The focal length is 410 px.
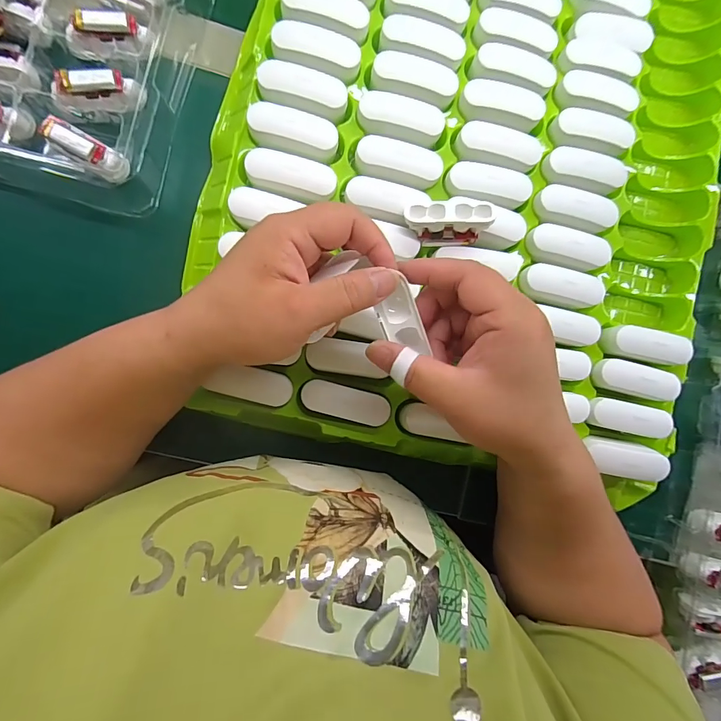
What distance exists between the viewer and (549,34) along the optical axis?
32.1cm

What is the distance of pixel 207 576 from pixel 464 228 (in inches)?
10.57

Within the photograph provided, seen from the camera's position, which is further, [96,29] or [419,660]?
[96,29]

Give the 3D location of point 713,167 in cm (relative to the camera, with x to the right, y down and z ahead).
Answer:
(29.4, -16.1, 33.8)

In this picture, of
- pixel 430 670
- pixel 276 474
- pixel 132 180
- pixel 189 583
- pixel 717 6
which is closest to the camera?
pixel 189 583

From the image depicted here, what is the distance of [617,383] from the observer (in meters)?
0.313

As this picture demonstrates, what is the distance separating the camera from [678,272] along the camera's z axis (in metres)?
0.348

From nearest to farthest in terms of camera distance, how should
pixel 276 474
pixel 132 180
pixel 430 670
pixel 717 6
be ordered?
pixel 430 670, pixel 276 474, pixel 132 180, pixel 717 6

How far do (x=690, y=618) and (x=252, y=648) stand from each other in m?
0.374

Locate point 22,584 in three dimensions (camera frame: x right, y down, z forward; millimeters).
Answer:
(-141, 94, 169)

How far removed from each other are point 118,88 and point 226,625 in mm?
351

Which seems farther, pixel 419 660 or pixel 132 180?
pixel 132 180

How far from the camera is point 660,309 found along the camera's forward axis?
355 mm

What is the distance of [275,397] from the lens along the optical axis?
295mm

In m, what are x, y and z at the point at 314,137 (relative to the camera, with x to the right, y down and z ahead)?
(-0.033, -0.162, 0.294)

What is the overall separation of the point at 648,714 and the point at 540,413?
0.542 feet

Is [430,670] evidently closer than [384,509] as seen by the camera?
Yes

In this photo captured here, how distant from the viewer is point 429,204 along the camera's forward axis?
292 millimetres

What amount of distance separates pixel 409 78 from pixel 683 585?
469 millimetres

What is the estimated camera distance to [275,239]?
207 millimetres

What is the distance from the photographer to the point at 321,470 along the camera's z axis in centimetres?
28.5

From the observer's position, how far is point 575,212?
317mm

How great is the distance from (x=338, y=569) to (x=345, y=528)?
0.079ft
